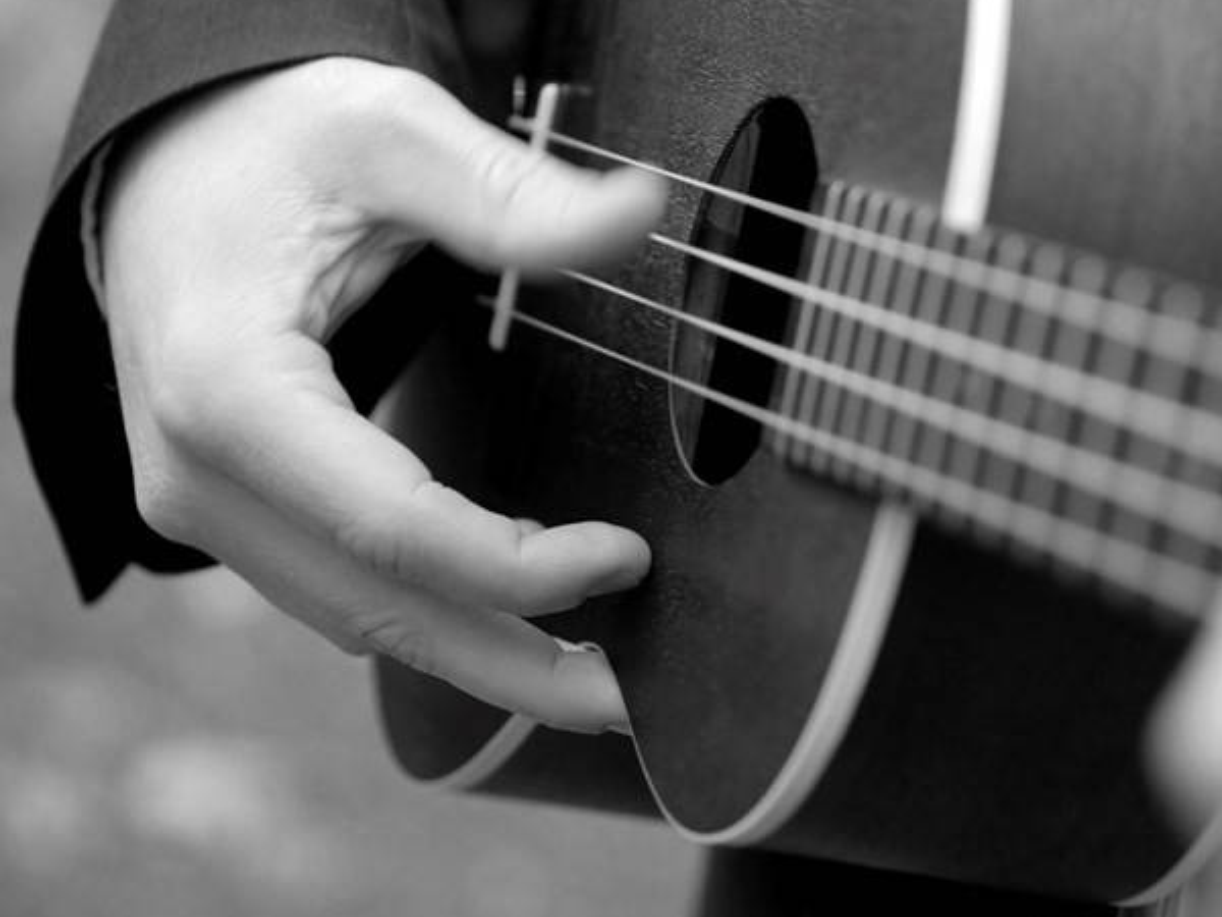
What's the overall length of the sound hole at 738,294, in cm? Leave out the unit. 6.8
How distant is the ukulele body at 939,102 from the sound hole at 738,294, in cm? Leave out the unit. 8.2
